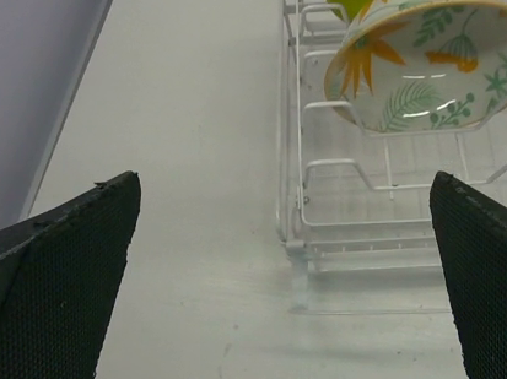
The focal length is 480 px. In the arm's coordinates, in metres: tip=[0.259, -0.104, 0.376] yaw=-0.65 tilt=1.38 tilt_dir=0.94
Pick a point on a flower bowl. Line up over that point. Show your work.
Flower bowl: pixel (433, 57)
Going straight down, the gripper lands at: (328, 344)
Offset right in the image ≈ 0.084 m
Offset up in the image ≈ 0.144 m
Image right, in the arm's axes = (cos(yaw), sin(yaw)) = (cos(-0.65), sin(-0.65)) = (0.796, -0.605)
Image up, in the arm's axes = (-sin(yaw), cos(yaw)) = (0.605, 0.796)
Move = offset right × image right + offset up × image up = 0.084 × (0.796, -0.605) + 0.144 × (0.605, 0.796) = (0.154, 0.064) m
New position = tip + move = (0.259, -0.104) + (0.154, 0.064) = (0.413, -0.040) m
Distance to move = √(0.154² + 0.064²) = 0.167 m
Lined up before the move (within 0.02 m)? 0.167 ≥ 0.02, so no
